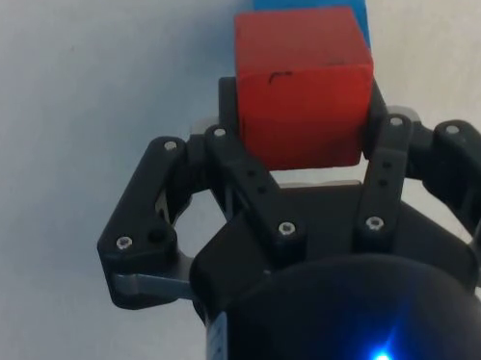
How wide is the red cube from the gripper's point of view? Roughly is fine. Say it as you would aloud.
four centimetres
